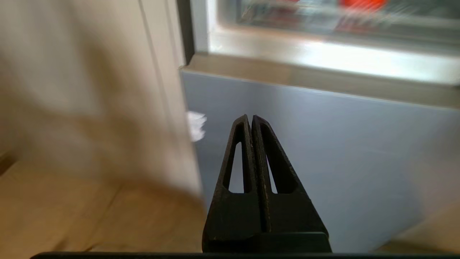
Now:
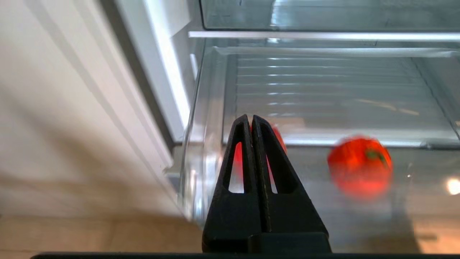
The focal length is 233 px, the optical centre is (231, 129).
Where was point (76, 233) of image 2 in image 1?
[81, 192]
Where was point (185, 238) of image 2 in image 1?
[185, 217]
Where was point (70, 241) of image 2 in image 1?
[74, 197]
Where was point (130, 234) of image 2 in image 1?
[132, 203]
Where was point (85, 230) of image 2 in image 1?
[90, 190]
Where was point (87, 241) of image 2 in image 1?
[90, 202]
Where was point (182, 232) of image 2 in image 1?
[183, 211]
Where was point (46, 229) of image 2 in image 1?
[56, 182]
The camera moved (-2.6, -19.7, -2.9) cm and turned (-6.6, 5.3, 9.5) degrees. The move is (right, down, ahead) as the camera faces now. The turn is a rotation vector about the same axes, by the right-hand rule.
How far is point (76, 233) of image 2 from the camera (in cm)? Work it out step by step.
In image 1: (81, 192)
Lens distortion: small
Corrected for the turn = (81, 192) rotated by (6.6, -5.3, -9.5) degrees = (65, 193)
Parallax in y = 193 − 233 = -40 px
Pixels from centre = 193 − 129 = 64 px
Depth = (focal length × move down − pixels from centre × move ahead) ÷ parallax = (233 × (-19.7) − 64 × (-2.9)) ÷ (-40) = (-4590.1 − (-185.6)) ÷ (-40) = -4404.5 ÷ (-40) = 110.1 cm
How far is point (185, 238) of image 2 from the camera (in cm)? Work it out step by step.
In image 1: (185, 217)
Lens distortion: small
Corrected for the turn = (185, 217) rotated by (6.6, -5.3, -9.5) degrees = (177, 197)
Parallax in y = 197 − 238 = -41 px
Pixels from centre = 197 − 129 = 68 px
Depth = (focal length × move down − pixels from centre × move ahead) ÷ parallax = (233 × (-19.7) − 68 × (-2.9)) ÷ (-41) = (-4590.1 − (-197.2)) ÷ (-41) = -4392.9 ÷ (-41) = 107.1 cm
